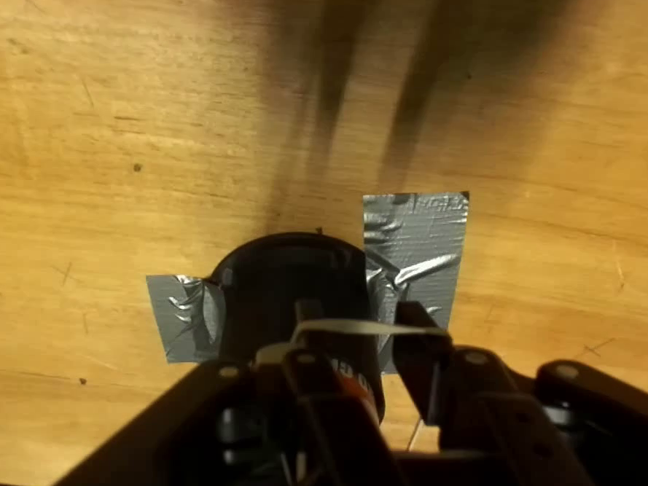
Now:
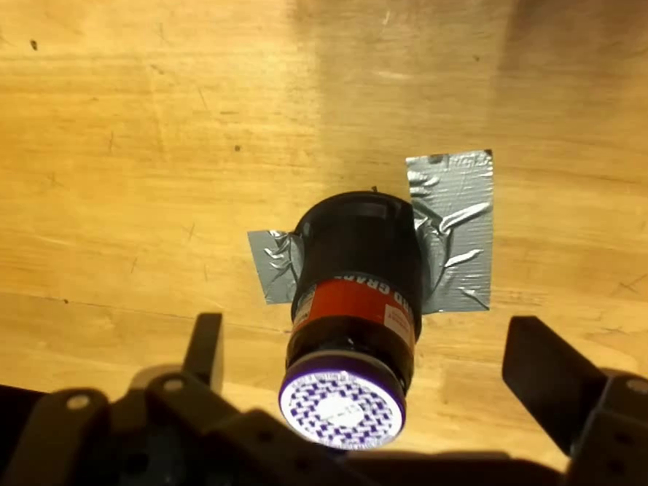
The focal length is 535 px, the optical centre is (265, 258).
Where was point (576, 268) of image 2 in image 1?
[539, 330]
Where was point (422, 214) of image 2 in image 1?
[376, 264]
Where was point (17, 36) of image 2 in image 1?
out of view
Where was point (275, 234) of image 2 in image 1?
[185, 280]
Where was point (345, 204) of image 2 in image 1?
[280, 248]
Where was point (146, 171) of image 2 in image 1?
[1, 190]
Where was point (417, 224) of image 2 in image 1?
[369, 275]
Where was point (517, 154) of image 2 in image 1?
[498, 198]
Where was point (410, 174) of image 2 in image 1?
[366, 215]
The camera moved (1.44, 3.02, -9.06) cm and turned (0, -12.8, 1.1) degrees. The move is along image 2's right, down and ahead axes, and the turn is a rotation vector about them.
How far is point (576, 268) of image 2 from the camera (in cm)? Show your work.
Same point in image 1: (539, 330)
Lens distortion: small
With the camera's turn undone = (539, 330) rotated by (0, 12.8, -1.1) degrees = (714, 334)
Parallax in x = 714 - 576 = 138 px
Pixels from centre = 714 - 265 = 449 px
Depth = (focal length * move right - pixels from centre * move ahead) / parallax = (535 * 1.44 - 449 * (-9.06)) / 138 = (770.4 - (-4067.94)) / 138 = 4838.34 / 138 = 35.1 cm
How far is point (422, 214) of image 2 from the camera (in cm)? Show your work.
Same point in image 1: (376, 264)
Lens distortion: small
With the camera's turn undone = (376, 264) rotated by (0, 12.8, -1.1) degrees = (509, 261)
Parallax in x = 509 - 422 = 87 px
Pixels from centre = 509 - 265 = 244 px
Depth = (focal length * move right - pixels from centre * move ahead) / parallax = (535 * 1.44 - 244 * (-9.06)) / 87 = (770.4 - (-2210.64)) / 87 = 2981.04 / 87 = 34.3 cm
